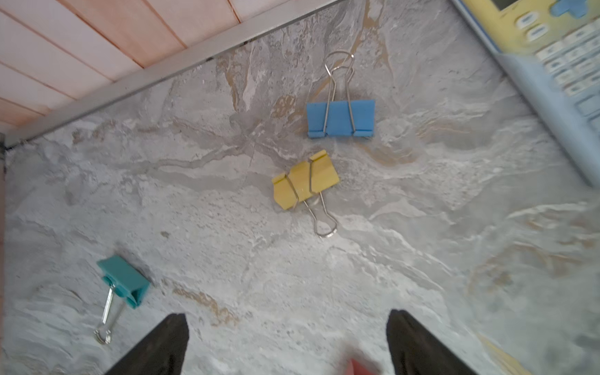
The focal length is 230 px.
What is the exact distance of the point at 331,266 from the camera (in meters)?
0.18

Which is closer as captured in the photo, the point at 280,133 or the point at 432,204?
the point at 432,204

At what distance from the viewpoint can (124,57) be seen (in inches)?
9.66

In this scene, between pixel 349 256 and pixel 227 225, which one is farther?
pixel 227 225

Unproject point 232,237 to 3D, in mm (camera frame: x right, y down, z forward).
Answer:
(-61, 41, 204)

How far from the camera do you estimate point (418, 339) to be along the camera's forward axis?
77 millimetres

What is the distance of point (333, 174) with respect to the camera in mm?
175

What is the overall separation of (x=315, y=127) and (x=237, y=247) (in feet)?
0.38

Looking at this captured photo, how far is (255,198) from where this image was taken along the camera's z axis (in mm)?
203

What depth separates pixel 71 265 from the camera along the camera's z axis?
246 mm

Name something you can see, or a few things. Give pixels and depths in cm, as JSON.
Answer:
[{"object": "grey marbled tabletop", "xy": [428, 263], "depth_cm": 16.7}, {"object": "yellow binder clip", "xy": [303, 185], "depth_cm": 17.6}, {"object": "blue binder clip", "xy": [340, 119], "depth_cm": 17.6}, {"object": "teal binder clip", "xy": [124, 280], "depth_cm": 20.9}]

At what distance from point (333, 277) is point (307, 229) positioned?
3.9 centimetres

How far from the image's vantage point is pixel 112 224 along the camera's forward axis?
239 millimetres

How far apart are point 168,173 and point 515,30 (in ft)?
0.94

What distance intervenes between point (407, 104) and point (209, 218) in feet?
0.62

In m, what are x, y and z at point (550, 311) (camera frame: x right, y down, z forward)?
(0.151, 0.070, 0.149)

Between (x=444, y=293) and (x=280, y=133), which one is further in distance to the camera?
(x=280, y=133)

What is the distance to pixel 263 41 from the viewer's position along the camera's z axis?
0.22 metres
